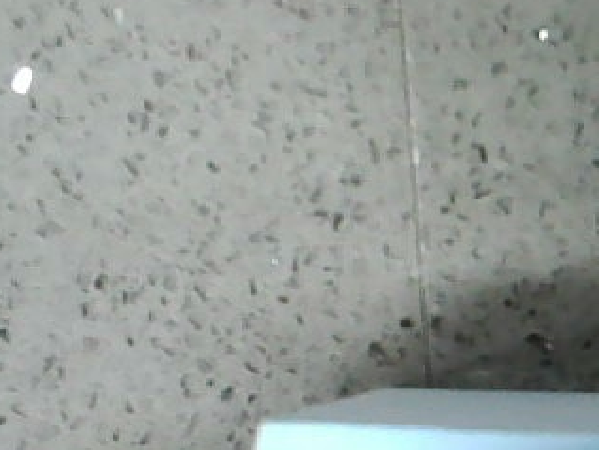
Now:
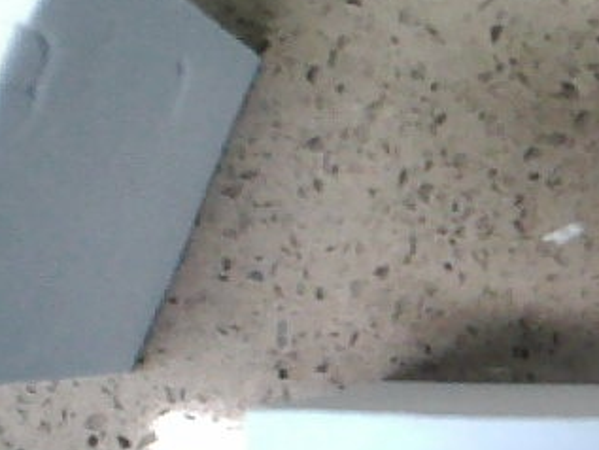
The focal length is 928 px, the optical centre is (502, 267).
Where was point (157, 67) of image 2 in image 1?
out of view
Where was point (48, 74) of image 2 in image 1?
out of view
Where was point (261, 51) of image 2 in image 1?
out of view
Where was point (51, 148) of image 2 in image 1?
out of view
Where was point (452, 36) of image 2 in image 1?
out of view
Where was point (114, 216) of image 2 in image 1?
out of view
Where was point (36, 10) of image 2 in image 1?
out of view
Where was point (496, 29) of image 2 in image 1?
out of view
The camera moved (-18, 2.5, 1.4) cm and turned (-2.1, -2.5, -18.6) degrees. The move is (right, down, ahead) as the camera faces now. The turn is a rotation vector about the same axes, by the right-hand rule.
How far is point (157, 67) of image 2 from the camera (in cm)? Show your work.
Same point in image 1: out of view, so can't triangulate
Estimated depth ≈ 13.6 cm
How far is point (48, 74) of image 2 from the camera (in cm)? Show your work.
Same point in image 1: out of view, so can't triangulate
Estimated depth ≈ 11.5 cm
